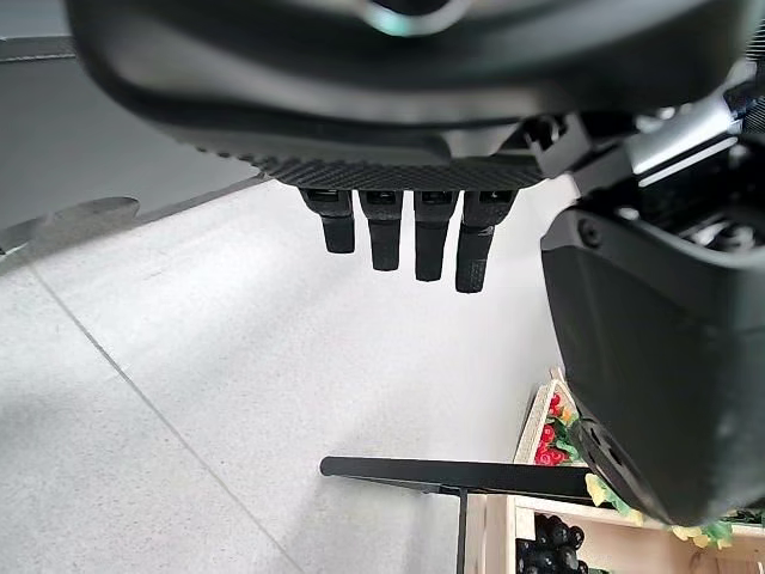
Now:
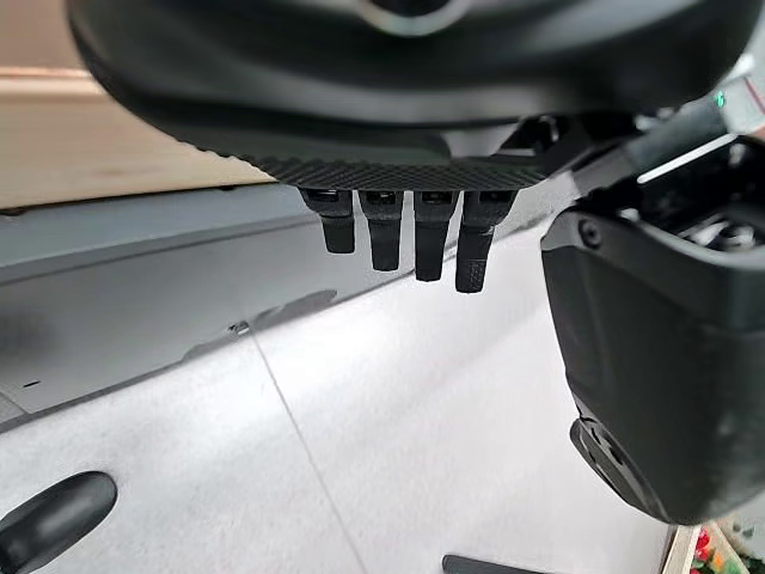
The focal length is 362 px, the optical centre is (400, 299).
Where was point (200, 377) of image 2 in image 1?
out of view
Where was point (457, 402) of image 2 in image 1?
[330, 314]
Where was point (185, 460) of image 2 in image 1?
out of view
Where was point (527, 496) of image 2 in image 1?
[406, 392]
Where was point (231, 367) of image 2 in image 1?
[1, 305]
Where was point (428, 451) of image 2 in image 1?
[299, 367]
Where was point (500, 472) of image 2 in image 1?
[379, 375]
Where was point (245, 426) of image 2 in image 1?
[39, 375]
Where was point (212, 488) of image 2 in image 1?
[6, 452]
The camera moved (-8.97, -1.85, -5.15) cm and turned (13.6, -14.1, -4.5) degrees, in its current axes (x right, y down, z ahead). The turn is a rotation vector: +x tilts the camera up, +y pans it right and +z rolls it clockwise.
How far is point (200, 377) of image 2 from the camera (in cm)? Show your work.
Same point in image 1: out of view, so can't triangulate
Depth by eye ≈ 51.0 cm
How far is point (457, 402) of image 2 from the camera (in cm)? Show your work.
Same point in image 1: (330, 314)
Lens distortion: small
Without the rotation = (330, 314) rotated by (-13.6, 14.1, 4.5) degrees = (415, 400)
Disparity in x = 415 − 457 = -42 px
Pixels from centre = 415 − 400 = 15 px
Depth = (focal length × move right − pixels from centre × move ahead) ÷ disparity = (362 × (-8.97) − 15 × (-5.15)) ÷ (-42) = (-3247.14 − (-77.25)) ÷ (-42) = -3169.89 ÷ (-42) = 75.5 cm
